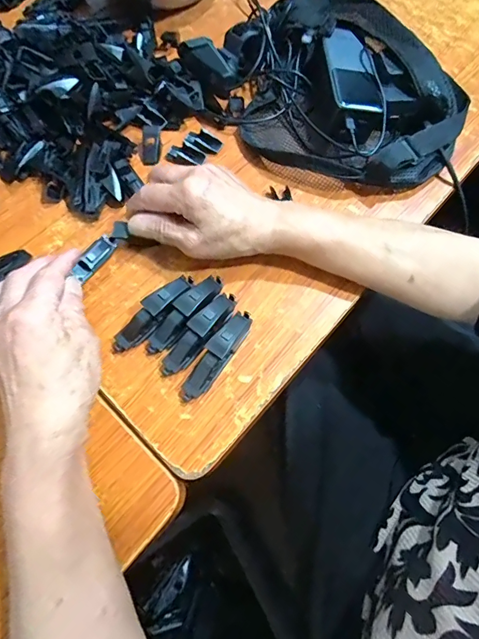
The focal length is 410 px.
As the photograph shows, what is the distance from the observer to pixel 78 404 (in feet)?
0.99

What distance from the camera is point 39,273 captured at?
1.090 ft

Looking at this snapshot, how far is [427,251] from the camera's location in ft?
1.08

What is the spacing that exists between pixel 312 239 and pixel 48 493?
0.813ft

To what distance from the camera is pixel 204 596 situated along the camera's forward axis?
27.08 inches

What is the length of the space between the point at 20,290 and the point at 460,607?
13.35 inches

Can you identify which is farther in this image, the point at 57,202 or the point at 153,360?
the point at 57,202

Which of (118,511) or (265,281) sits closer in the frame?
(118,511)

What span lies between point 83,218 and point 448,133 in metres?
0.38

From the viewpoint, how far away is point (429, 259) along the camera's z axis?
326 millimetres

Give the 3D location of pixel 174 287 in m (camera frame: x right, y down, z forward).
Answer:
(-0.053, -0.031, 0.357)

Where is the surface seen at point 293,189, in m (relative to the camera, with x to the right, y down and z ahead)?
(0.057, -0.136, 0.405)

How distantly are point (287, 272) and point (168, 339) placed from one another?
4.67 inches

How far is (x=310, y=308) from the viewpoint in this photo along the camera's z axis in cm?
36.1

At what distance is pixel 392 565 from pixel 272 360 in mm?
161

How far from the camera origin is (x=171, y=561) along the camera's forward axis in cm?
69.8

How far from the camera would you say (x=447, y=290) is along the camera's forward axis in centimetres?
32.4

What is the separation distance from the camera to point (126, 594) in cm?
29.2

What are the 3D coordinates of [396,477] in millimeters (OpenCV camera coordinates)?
(162, 156, 434)

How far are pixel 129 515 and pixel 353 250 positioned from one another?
0.26 metres

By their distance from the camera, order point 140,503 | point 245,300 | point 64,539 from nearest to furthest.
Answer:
point 64,539 → point 140,503 → point 245,300

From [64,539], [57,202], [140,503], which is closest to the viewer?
[64,539]

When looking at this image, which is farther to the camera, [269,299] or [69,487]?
[269,299]
